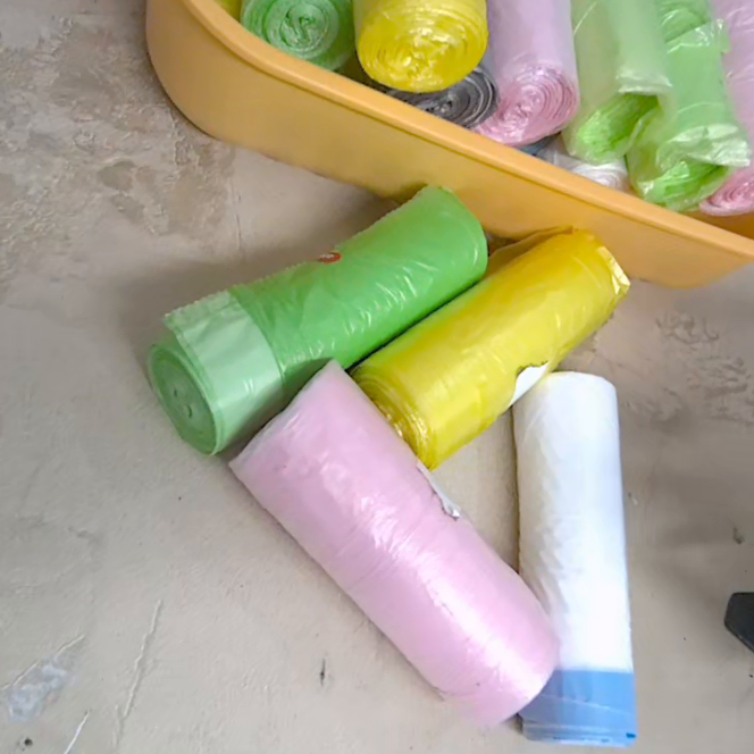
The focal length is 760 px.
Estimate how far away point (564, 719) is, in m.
0.290
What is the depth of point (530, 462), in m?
0.333
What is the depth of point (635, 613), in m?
0.362
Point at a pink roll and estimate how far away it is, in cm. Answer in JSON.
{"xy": [342, 484], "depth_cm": 25.6}
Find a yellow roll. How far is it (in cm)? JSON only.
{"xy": [455, 370], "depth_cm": 29.4}
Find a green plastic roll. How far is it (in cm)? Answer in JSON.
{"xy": [244, 346], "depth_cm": 25.8}
